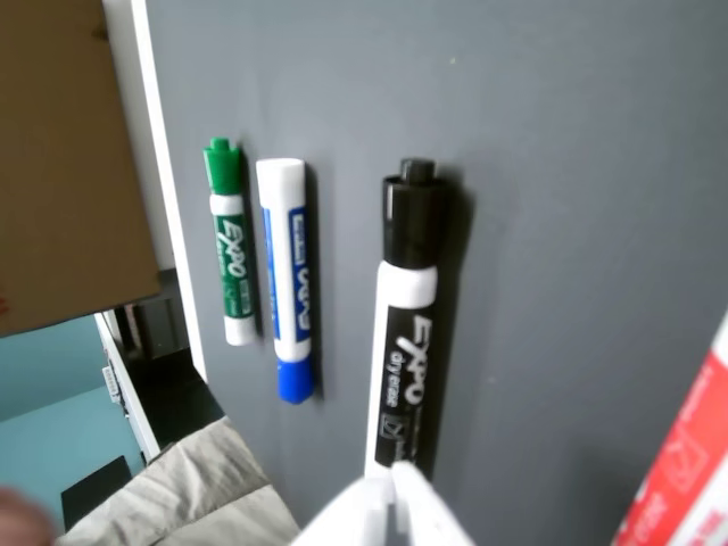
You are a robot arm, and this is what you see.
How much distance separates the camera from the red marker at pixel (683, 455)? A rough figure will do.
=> Looks like 62 mm.
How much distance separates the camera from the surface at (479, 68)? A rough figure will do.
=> Looks like 89 mm.
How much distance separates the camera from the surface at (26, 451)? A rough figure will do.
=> Looks like 2122 mm.
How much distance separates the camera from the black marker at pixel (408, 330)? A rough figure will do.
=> Looks like 112 mm.
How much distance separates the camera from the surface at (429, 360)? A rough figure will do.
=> Looks like 126 mm.
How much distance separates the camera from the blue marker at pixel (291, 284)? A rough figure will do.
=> Looks like 167 mm.
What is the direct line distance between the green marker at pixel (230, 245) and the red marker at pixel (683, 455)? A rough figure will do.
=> About 198 mm.
